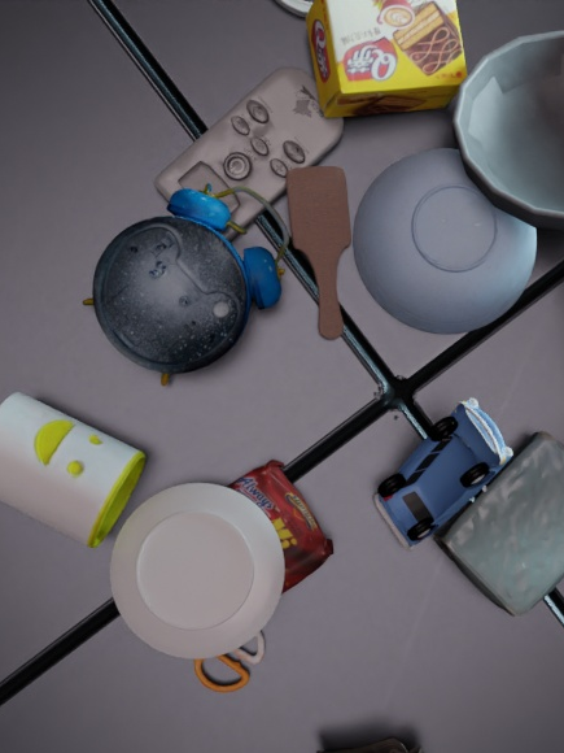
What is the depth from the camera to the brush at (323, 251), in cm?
95.2
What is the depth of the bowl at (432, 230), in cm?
93.4
